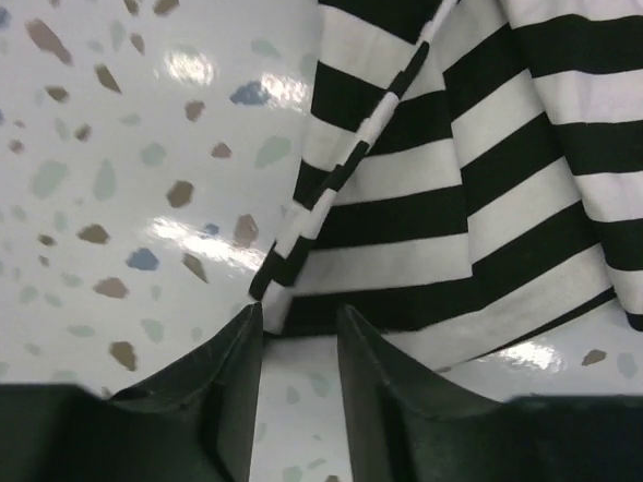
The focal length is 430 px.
Prompt: Does the striped cloth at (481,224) lie closer than 0.05 m to the tips of the claw? Reply YES or NO.
Response: NO

